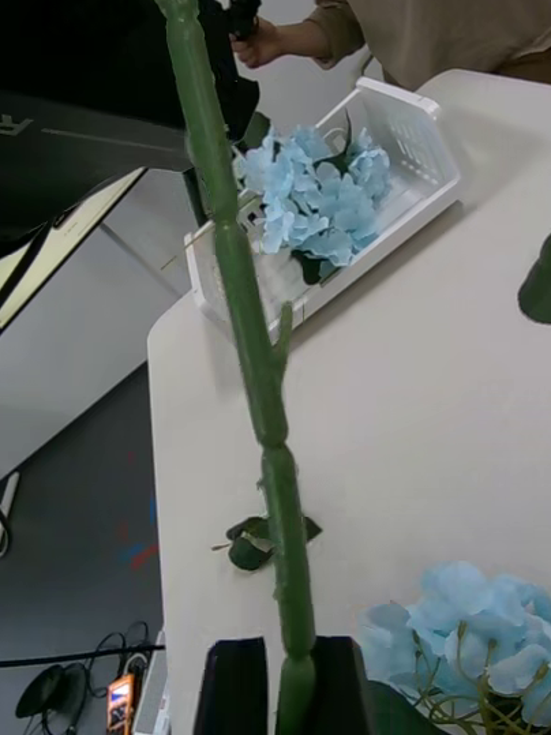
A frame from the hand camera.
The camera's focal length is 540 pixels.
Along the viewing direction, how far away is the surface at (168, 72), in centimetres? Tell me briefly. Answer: Roughly 12.3cm.
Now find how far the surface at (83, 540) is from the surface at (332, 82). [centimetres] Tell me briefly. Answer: That's roughly 218.2cm.
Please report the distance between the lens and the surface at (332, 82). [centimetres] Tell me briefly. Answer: Looks like 229.1cm.
